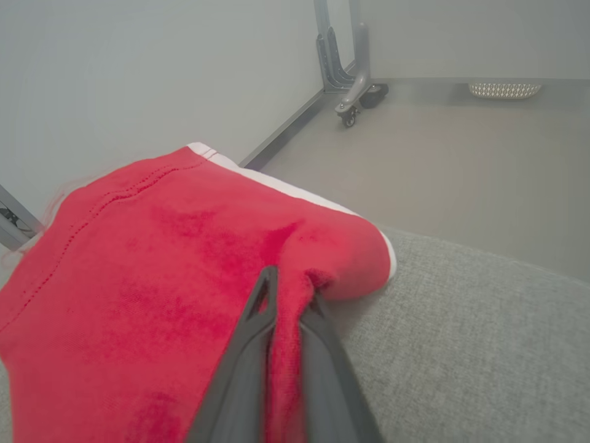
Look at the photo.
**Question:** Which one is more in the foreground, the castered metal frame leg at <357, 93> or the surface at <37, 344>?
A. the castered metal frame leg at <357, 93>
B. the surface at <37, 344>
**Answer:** B.

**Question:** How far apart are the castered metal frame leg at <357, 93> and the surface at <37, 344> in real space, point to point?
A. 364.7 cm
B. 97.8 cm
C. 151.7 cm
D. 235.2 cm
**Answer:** B.

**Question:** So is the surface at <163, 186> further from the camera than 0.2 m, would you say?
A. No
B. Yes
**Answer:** A.

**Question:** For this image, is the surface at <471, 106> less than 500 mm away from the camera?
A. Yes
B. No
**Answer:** B.

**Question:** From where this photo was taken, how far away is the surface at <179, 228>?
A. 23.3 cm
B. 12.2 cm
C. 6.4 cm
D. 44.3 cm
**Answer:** B.

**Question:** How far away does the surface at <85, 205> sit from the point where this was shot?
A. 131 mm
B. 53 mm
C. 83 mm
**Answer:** A.

